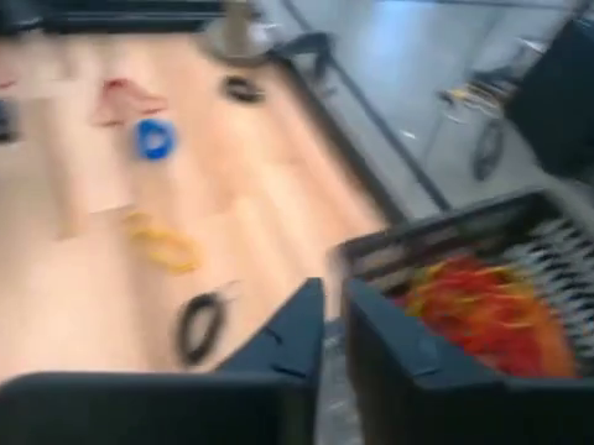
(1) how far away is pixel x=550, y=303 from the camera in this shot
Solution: 23.4 cm
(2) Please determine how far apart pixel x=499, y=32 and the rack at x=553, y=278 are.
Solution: 365.4 cm
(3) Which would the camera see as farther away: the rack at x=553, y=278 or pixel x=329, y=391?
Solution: pixel x=329, y=391
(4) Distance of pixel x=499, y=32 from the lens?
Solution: 318.3 cm
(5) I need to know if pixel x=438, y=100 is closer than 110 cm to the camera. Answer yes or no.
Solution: no
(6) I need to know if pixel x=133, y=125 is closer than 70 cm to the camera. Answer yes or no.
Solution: yes
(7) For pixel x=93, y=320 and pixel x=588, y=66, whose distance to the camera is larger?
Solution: pixel x=588, y=66
